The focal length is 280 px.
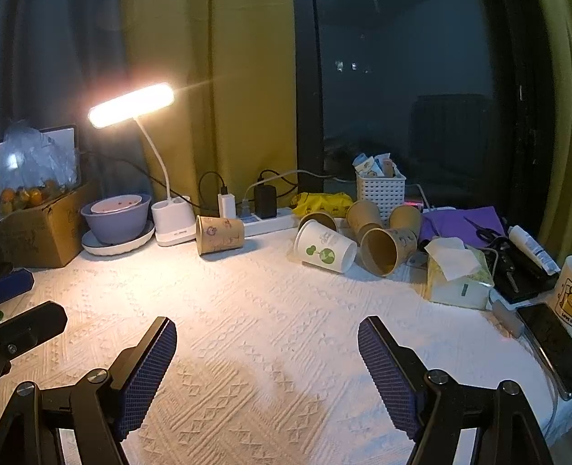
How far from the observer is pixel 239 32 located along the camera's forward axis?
1.503 feet

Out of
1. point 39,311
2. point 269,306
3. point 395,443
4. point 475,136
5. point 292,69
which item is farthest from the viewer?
point 475,136

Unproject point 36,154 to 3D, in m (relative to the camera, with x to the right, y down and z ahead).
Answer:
(-0.557, -0.188, 0.425)

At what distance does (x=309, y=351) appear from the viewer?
28.3cm

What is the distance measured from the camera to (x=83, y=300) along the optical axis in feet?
1.126

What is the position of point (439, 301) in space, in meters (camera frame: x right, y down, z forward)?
(0.211, 0.092, 0.333)

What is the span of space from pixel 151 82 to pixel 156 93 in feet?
0.407

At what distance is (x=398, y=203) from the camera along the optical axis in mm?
555

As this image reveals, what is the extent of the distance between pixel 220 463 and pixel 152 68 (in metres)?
0.633

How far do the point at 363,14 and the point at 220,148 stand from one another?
21.38 inches

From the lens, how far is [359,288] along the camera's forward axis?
0.390 m

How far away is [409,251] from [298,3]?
2.015 feet

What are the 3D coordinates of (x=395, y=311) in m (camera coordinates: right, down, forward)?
(0.144, 0.100, 0.334)

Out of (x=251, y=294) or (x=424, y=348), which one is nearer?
(x=424, y=348)

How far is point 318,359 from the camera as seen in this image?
27.1 cm

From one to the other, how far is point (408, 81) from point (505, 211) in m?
0.665

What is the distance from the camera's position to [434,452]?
0.042 meters

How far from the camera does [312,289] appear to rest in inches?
15.54

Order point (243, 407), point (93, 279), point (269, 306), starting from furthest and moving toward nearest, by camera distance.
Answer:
point (93, 279) → point (269, 306) → point (243, 407)

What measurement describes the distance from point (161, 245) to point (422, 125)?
2.588 ft

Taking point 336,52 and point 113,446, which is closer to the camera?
point 113,446

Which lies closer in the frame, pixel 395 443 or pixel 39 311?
pixel 39 311

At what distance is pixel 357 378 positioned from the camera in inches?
9.53
